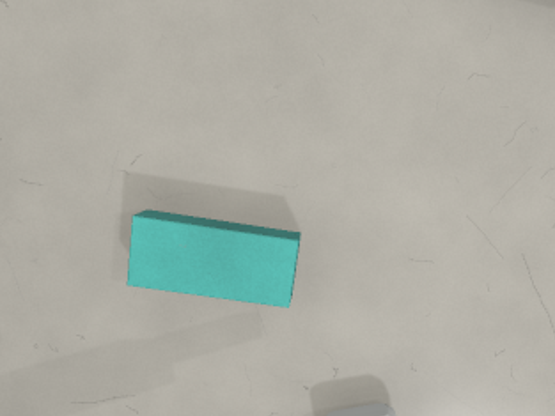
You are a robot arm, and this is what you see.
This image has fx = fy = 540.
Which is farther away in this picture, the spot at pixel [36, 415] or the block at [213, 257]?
The spot at pixel [36, 415]

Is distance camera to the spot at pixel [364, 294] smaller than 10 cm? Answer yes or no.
No

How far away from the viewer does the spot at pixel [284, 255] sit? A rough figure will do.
18 cm

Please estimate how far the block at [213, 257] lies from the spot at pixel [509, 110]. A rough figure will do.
11 cm

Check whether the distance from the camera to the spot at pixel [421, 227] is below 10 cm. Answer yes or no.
No

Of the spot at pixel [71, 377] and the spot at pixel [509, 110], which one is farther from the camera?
The spot at pixel [71, 377]

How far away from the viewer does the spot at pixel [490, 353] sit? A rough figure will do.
19 cm

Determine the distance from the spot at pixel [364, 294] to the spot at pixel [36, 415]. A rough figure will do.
13 cm

